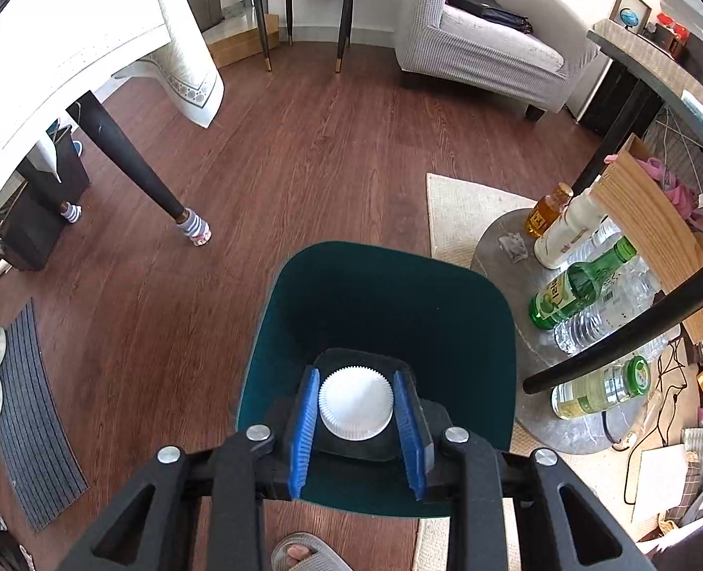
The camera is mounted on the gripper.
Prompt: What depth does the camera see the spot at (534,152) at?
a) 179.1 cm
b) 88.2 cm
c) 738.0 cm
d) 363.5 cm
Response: b

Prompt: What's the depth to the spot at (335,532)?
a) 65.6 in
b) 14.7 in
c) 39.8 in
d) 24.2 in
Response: b

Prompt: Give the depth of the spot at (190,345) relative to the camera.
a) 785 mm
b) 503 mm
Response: b

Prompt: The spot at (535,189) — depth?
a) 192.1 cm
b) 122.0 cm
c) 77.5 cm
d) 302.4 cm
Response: c

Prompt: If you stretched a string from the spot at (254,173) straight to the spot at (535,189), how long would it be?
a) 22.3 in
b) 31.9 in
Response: b

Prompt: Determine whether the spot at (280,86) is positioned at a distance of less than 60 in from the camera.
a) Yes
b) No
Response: a

